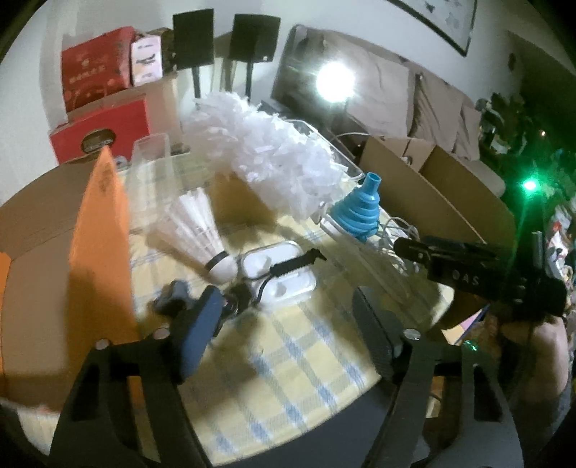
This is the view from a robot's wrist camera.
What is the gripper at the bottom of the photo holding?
Nothing that can be seen

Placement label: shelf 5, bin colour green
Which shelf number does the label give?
The label gives shelf 5.

I'd like to know which is nearer the camera: point (368, 334) or the shuttlecock at (202, 234). Tell me briefly.
Going with point (368, 334).

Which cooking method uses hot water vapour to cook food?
Steaming

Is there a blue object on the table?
Yes, there is a blue object on the table.

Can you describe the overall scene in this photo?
A cluttered table with a striped cloth holds a mix of objects, including a white cone-shaped item with a round end, a crumpled white item and a blue item. Brown box-like objects stand at the sides, and a bright light shines in the background. Black mechanical parts reach in from the bottom edge.

